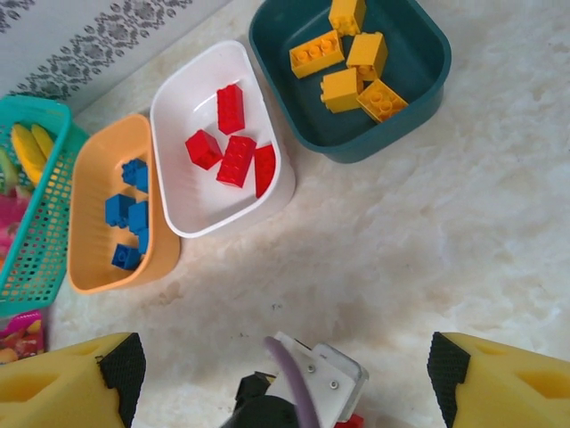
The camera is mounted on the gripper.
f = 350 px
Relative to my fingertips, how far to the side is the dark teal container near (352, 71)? Right: 0.075 m
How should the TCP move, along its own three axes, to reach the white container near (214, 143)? Left: 0.097 m, down: 0.045 m, forward: 0.412 m
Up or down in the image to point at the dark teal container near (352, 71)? Up
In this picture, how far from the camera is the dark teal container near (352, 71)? 0.386 m
